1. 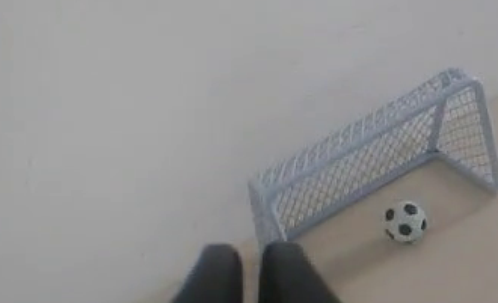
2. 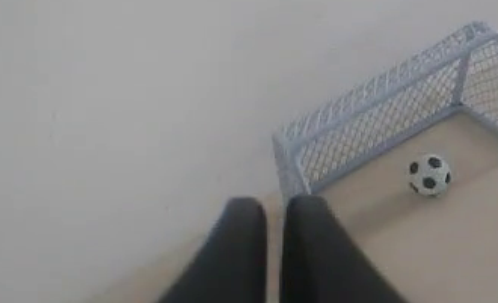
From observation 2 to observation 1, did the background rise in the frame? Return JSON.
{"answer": "no"}
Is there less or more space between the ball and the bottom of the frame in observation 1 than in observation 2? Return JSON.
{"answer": "less"}
